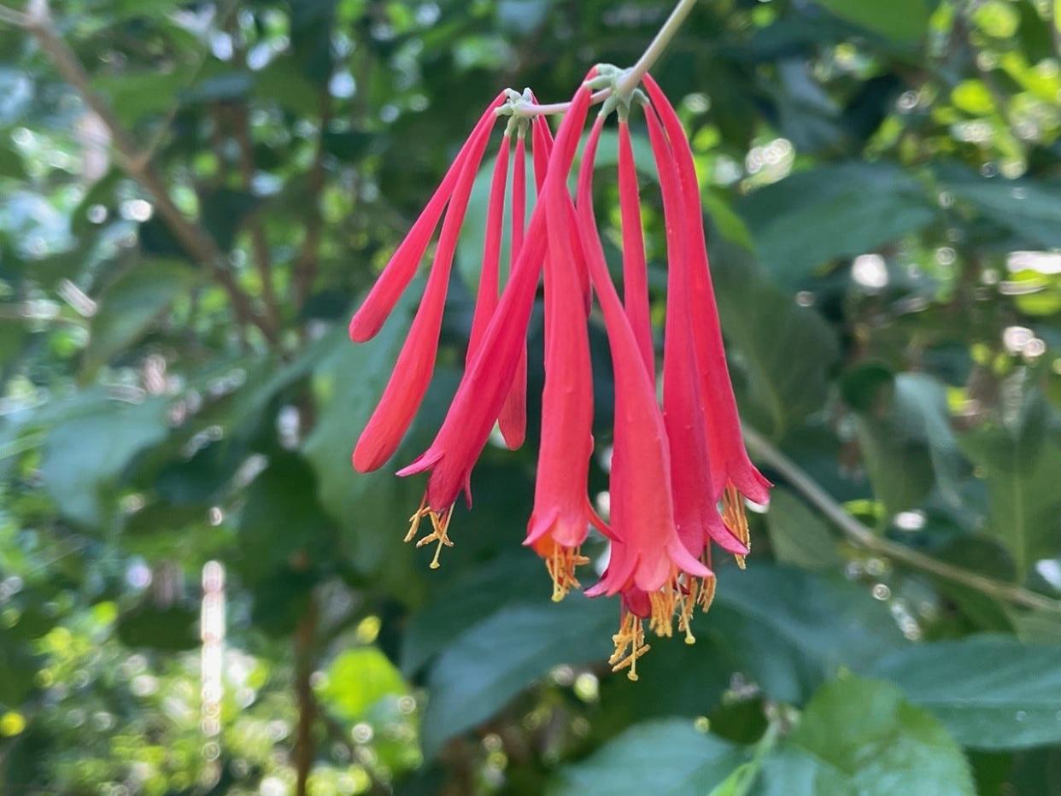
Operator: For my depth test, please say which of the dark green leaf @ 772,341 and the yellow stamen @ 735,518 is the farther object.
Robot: The dark green leaf
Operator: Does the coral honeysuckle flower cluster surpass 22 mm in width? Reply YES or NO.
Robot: YES
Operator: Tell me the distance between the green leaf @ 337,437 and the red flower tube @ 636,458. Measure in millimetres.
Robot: Roughly 60 mm
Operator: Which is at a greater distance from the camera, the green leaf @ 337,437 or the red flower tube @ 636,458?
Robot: The green leaf
